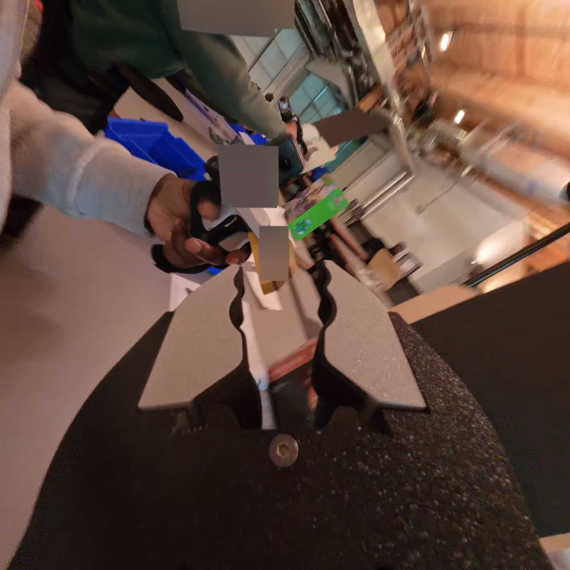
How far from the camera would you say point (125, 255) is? Approx. 36.6 cm.
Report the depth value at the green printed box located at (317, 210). Approx. 95.6 cm.
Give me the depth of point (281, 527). Approx. 4.0 cm.
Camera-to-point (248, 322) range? Approx. 50.3 cm.
